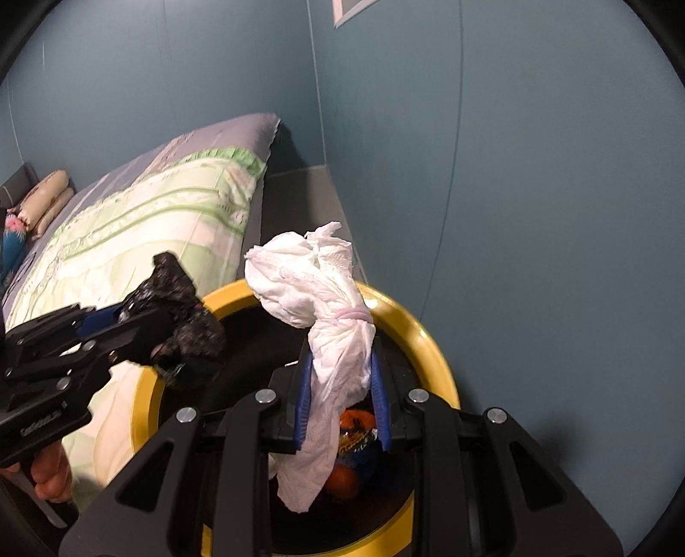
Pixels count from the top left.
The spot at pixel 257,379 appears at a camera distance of two hundred sixty-seven millimetres.
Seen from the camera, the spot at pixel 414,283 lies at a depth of four hundred seventy-one millimetres.
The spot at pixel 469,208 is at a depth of two hundred forty-seven millimetres.
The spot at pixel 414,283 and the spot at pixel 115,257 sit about five hundred sixty-seven millimetres from each other.
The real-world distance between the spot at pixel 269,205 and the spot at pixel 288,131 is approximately five hundred twenty-four millimetres.
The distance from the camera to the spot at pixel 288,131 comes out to one thousand four hundred fifty-eight millimetres.
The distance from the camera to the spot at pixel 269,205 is one thousand four hundred two millimetres.
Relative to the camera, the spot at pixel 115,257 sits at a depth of three hundred fifty-one millimetres.
